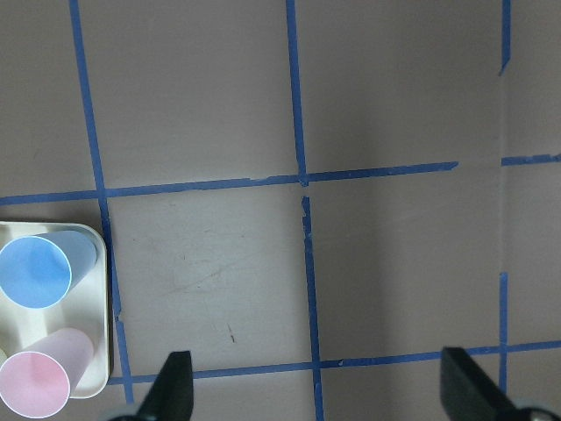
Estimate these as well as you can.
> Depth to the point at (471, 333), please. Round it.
The scene depth at the point at (471, 333) is 0.51 m.
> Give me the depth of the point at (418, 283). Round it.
The camera sees the point at (418, 283) at a depth of 0.50 m.
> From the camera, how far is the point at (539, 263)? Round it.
From where the picture was taken, the point at (539, 263) is about 0.50 m away.
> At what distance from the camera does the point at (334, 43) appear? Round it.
The point at (334, 43) lies at roughly 0.46 m from the camera.
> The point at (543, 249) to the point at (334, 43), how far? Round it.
The distance from the point at (543, 249) to the point at (334, 43) is 0.36 m.
